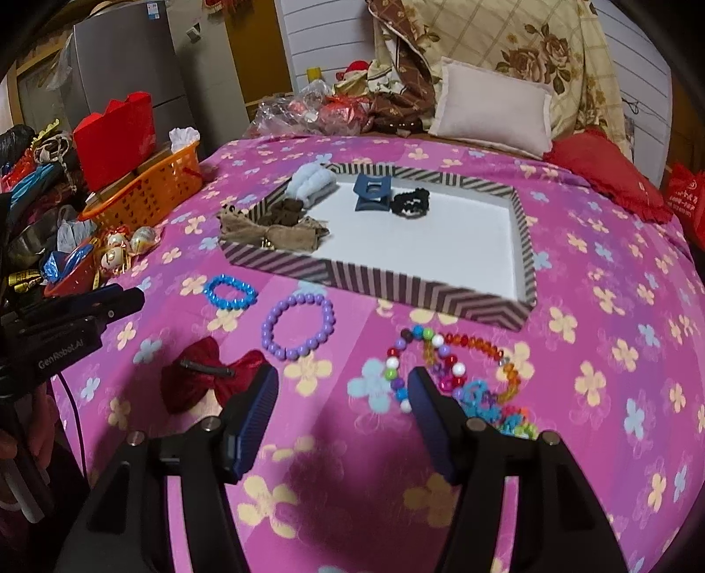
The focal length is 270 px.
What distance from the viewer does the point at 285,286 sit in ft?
0.896

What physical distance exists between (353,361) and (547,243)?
29.1cm

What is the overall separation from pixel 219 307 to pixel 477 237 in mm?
302

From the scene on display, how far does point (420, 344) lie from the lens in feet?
0.678

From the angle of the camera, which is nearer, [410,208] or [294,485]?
[294,485]

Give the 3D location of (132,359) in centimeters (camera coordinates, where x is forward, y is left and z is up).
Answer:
(23.4, 23.5, -6.5)

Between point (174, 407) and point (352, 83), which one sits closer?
point (174, 407)

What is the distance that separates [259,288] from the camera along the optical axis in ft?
0.912

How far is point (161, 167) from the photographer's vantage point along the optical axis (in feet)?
1.412

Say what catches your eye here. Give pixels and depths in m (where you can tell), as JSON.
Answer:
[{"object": "striped tray", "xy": [423, 291], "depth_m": 0.210}, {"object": "red bow clip", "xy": [207, 381], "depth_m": 0.195}, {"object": "blue bead bracelet", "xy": [230, 292]}, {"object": "purple bead bracelet", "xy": [298, 326]}]

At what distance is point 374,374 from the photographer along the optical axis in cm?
19.5

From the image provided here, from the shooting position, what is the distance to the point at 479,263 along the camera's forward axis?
0.255 meters

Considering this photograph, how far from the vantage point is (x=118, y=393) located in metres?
0.204

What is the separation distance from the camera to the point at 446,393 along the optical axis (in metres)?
0.174

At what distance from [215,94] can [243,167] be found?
1.199 metres

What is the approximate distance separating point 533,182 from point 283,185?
1.497 feet

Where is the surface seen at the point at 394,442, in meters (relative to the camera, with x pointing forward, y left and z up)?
(0.158, -0.036, -0.093)

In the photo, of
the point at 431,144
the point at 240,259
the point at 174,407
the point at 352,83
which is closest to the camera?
the point at 174,407
